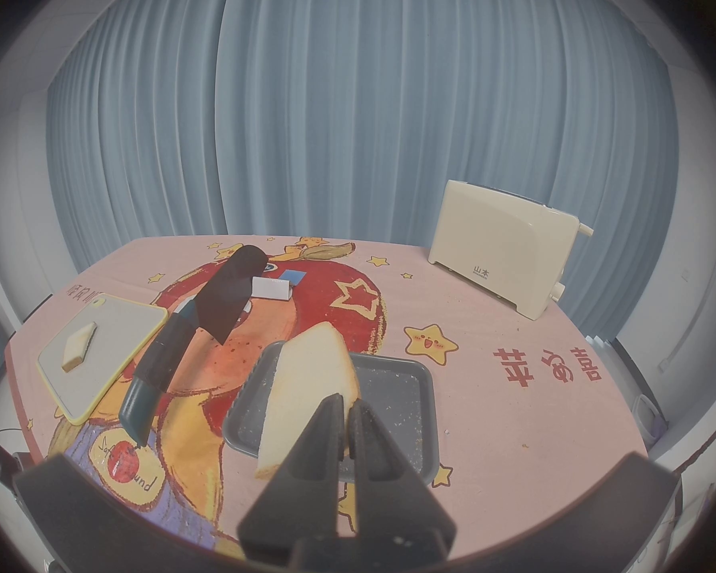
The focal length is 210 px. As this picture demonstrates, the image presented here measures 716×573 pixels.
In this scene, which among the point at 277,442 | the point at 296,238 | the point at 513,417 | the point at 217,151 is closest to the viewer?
the point at 277,442

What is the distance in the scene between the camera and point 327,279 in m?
0.321

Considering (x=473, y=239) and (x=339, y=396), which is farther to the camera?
(x=473, y=239)

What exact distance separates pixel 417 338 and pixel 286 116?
102.7 cm

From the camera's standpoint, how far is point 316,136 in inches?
29.17

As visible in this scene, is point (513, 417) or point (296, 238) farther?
point (296, 238)

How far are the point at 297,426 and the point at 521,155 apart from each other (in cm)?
116.4

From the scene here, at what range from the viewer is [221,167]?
77.2cm

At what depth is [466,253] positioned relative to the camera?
324 millimetres

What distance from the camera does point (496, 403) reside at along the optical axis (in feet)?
0.513

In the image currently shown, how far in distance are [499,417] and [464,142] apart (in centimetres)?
97.4

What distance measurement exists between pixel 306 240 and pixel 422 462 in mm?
442

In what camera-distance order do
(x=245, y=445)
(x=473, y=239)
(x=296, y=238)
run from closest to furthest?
(x=245, y=445) < (x=473, y=239) < (x=296, y=238)

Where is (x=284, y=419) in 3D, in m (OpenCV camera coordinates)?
(-0.035, 0.064, 0.085)

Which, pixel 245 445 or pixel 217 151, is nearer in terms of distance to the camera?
pixel 245 445

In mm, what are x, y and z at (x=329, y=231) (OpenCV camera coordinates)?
(-135, -265, 970)

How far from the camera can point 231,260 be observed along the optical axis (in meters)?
0.218

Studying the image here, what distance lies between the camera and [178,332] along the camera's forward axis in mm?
130

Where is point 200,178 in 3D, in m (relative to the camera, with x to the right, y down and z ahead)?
(-0.788, -0.554, 0.815)

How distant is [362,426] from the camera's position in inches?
2.61

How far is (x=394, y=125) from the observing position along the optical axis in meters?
0.697

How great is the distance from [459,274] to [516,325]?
0.466ft

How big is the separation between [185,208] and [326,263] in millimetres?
1131
